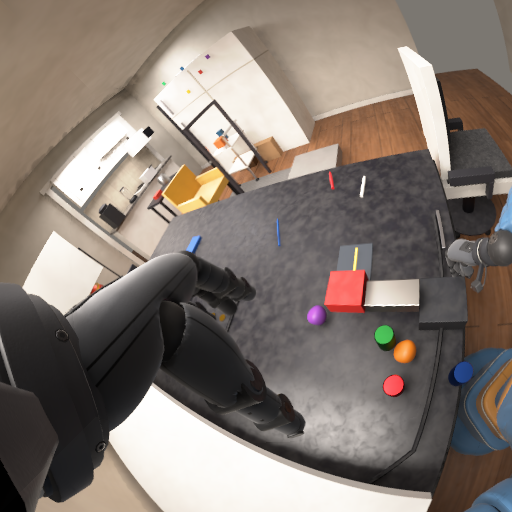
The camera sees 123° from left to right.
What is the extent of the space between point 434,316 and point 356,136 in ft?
9.27

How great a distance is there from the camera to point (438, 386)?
1.491 ft

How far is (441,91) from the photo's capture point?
2.073 feet

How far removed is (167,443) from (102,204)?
4.04 m

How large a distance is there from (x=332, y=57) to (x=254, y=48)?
3.763 feet

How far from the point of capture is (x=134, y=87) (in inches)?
143.59

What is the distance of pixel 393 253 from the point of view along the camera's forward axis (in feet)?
2.56

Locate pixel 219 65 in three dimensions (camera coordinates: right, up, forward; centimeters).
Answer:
(-48.6, 253.4, 242.5)

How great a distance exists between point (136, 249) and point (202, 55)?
10.793ft

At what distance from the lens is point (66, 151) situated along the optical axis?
291.8 cm

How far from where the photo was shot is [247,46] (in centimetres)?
218.2

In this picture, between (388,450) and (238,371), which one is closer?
(238,371)

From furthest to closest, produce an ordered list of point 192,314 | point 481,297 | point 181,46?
point 181,46, point 481,297, point 192,314

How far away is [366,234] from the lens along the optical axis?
899 millimetres

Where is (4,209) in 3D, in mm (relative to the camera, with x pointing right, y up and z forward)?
(-3855, 713, 2112)

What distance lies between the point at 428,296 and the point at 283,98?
10.223 feet

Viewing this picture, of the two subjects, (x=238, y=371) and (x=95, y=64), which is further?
(x=95, y=64)

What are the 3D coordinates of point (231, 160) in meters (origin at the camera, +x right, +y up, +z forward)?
(-0.432, 1.686, 3.950)

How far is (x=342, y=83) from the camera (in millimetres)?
2784

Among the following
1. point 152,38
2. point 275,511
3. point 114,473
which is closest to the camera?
point 275,511

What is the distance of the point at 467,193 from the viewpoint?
2.991ft

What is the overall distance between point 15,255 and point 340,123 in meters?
5.35
